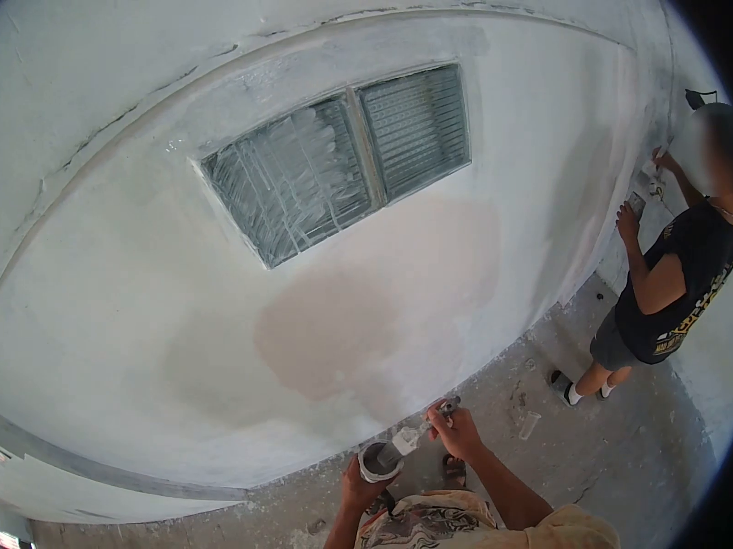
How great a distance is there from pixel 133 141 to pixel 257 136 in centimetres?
14.0

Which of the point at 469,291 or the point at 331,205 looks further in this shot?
the point at 469,291

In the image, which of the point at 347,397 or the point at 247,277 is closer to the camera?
the point at 247,277

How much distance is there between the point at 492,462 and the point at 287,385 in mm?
483

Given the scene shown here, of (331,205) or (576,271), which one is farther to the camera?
(576,271)

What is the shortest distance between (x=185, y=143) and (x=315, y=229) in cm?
20.5

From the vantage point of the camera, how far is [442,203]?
475mm

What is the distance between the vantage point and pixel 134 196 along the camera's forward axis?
0.735 feet

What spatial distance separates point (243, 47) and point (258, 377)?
566 millimetres

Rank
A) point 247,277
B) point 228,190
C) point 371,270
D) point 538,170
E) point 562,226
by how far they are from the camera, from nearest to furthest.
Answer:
1. point 228,190
2. point 247,277
3. point 371,270
4. point 538,170
5. point 562,226

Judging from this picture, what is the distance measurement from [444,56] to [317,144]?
0.228 meters

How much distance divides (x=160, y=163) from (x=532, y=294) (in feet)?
4.619

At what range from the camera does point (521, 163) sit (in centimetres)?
53.3

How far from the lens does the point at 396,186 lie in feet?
1.294

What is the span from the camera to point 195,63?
0.122 m

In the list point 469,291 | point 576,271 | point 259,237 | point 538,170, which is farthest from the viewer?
point 576,271

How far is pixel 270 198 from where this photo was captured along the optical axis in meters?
0.313

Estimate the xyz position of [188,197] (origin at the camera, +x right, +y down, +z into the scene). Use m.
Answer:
(-0.199, -0.089, 0.264)

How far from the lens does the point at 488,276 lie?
789 millimetres

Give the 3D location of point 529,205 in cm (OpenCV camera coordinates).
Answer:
(44.4, -18.3, 65.2)

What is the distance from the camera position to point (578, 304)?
1.617 m

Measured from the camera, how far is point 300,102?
0.845 ft

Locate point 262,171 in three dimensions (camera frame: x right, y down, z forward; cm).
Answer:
(-11.5, -11.8, 28.7)
